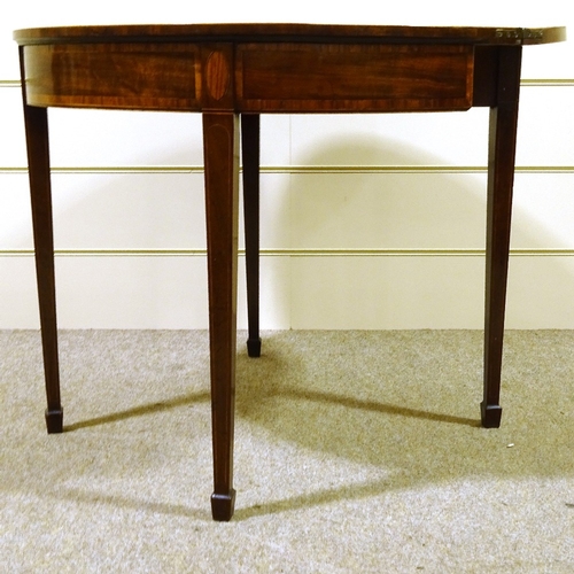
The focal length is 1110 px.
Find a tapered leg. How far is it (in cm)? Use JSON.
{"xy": [220, 295], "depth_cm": 163.8}
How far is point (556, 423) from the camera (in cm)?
201.9
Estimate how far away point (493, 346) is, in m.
1.975
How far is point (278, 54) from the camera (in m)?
1.565
